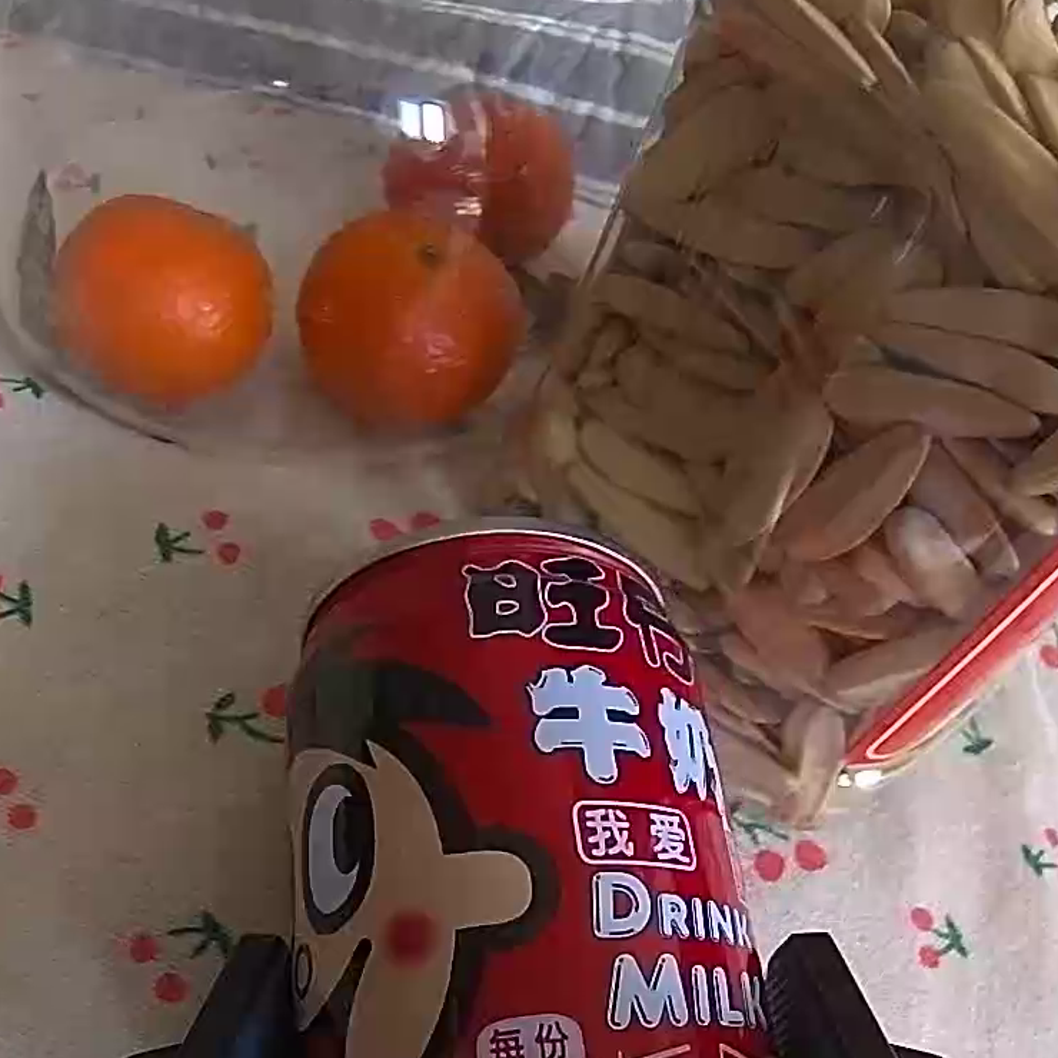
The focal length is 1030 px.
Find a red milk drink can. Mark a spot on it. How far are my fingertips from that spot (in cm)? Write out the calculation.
Where the fingertips would meet: at (543, 944), depth ≈ 12.9 cm
Red milk drink can: at (511, 797), depth ≈ 9.3 cm
Forward = object depth − fingertip depth = 9.3 − 12.9 = -3.6 cm
Right of the fingertips ≈ -0.3 cm
Down from the fingertips ≈ -2.4 cm
Straight-line distance = √(forward² + right² + down²) = √((-3.6)² + (-0.3)² + (-2.4)²) = 4.3 cm
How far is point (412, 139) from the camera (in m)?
0.137
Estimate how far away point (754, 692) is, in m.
0.143
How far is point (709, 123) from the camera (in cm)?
11.2
